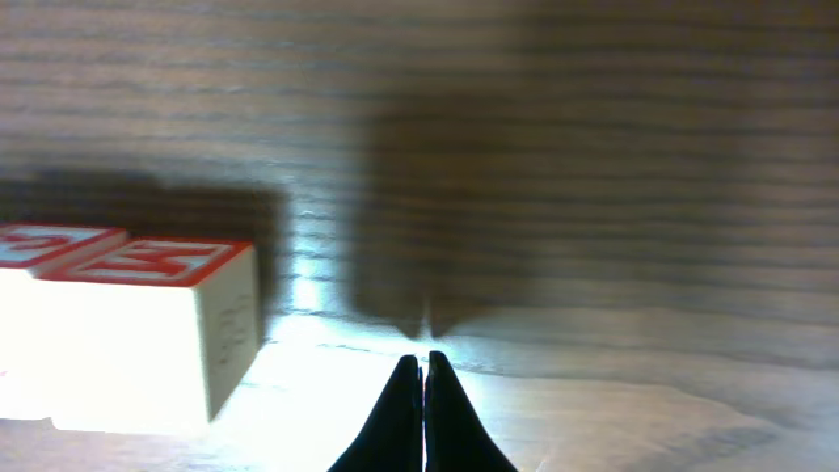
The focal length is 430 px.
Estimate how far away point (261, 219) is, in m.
0.100
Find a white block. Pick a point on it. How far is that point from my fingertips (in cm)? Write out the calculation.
Where the fingertips would meet: at (414, 390), depth ≈ 9.5 cm
White block: at (155, 341), depth ≈ 7.8 cm
Forward = object depth − fingertip depth = 7.8 − 9.5 = -1.7 cm
Right of the fingertips ≈ -4.8 cm
Down from the fingertips ≈ -1.5 cm
Distance = √(forward² + right² + down²) = √((-1.7)² + (-4.8)² + (-1.5)²) = 5.3 cm
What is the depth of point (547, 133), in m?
0.095
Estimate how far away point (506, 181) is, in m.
0.098
